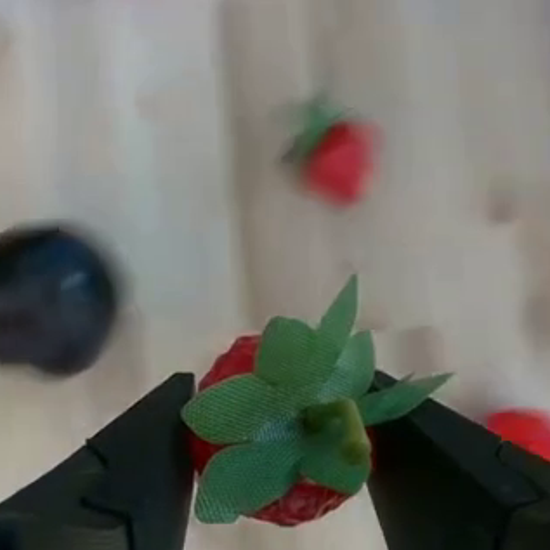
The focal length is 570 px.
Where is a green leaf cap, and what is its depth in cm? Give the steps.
Pixel: (290, 413)
Opposite edges: (200, 519), (372, 347)
Span in pixels = √((372 − 200)² + (519 − 347)²) = 243 px
Physical span ≈ 3.8 cm
Distance from the camera = focal length × physical span ÷ span in pixels = 570 × 3.8 ÷ 243 = 8.9 cm
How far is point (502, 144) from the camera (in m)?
0.27
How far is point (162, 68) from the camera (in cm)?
24.7
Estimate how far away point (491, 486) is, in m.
0.06
